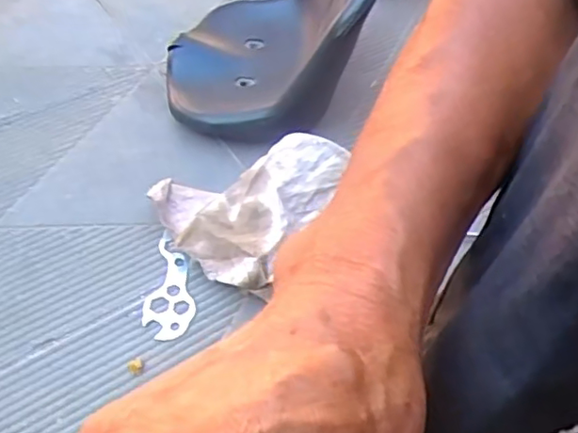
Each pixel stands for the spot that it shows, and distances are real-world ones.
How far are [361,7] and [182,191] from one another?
0.791 feet

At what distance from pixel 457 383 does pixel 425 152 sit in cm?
7.7

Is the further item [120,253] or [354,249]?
[120,253]

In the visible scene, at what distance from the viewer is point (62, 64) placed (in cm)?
69.3

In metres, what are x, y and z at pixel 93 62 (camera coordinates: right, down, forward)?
(-0.232, -0.183, 0.705)

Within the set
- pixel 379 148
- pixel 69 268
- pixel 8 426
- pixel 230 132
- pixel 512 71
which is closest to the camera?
pixel 379 148

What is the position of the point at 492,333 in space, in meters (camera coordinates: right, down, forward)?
(0.064, 0.037, 0.185)

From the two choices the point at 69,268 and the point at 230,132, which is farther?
the point at 230,132

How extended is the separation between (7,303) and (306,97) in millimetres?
336

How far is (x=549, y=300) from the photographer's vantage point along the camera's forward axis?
169 millimetres

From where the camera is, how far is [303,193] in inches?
22.20

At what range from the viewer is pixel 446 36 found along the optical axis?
23.9 cm

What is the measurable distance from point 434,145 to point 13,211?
47.8 centimetres

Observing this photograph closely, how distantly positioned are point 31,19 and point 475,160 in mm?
684

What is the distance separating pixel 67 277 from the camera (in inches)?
20.72

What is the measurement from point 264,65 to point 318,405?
0.591 m

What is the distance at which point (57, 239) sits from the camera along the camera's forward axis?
549mm

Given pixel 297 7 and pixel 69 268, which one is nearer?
pixel 69 268

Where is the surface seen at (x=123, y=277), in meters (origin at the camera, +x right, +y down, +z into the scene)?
(-0.149, 0.055, 0.533)

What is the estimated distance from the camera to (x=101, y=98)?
66.7 centimetres

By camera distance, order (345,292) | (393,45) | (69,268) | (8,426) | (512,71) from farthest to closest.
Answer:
(393,45) → (69,268) → (8,426) → (512,71) → (345,292)

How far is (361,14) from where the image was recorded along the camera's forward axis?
53.4 cm

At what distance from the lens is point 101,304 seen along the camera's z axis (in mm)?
515
